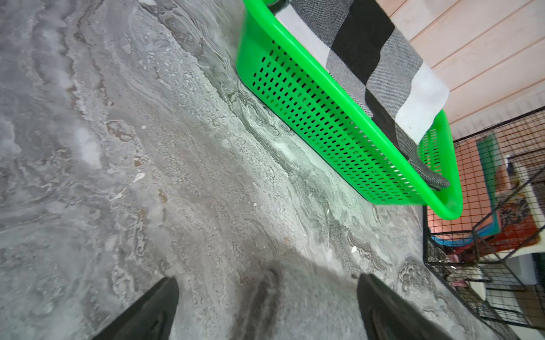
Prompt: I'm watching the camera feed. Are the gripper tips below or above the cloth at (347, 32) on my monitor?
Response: below

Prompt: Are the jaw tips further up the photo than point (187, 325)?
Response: yes

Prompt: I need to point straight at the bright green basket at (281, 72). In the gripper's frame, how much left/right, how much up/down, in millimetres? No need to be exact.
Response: right: 13; up: 86

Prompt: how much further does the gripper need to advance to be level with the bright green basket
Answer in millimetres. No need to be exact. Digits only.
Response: 159

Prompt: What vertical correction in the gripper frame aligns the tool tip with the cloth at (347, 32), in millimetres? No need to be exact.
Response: up: 134

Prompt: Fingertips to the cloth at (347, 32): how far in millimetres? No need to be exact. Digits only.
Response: 322

